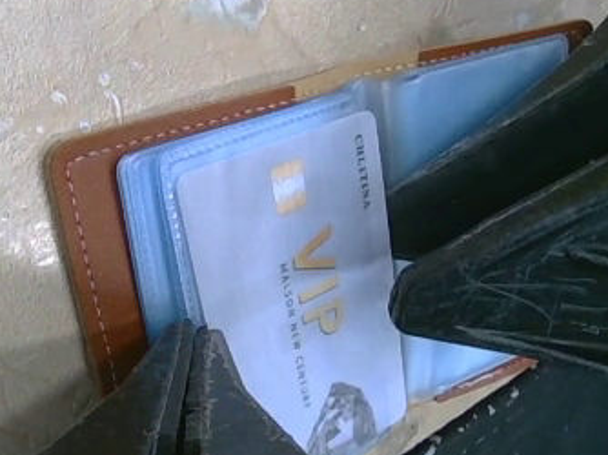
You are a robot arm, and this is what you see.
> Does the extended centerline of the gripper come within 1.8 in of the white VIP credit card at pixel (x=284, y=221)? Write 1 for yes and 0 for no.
1
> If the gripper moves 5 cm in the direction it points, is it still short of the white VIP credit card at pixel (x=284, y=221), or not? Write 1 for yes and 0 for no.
0
